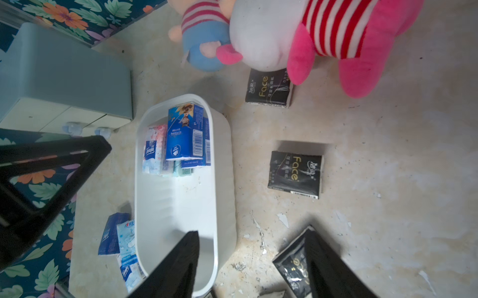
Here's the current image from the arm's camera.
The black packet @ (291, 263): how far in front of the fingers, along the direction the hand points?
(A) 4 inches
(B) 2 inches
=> B
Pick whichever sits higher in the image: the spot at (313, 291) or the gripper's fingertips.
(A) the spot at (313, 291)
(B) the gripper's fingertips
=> B
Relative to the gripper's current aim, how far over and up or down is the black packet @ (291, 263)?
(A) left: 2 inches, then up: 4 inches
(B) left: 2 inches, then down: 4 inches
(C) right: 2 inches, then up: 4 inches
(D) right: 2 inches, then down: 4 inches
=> D
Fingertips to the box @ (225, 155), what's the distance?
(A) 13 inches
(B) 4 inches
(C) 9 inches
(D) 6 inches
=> D
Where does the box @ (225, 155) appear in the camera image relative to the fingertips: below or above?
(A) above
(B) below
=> A
